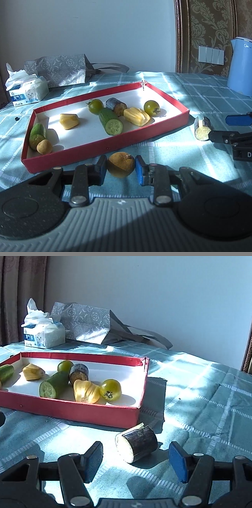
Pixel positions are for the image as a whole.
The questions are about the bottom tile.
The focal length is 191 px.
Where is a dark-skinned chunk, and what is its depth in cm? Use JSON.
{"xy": [137, 443], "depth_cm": 18.7}
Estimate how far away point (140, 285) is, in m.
0.75
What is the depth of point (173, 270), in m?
0.64
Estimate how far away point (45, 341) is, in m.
0.53
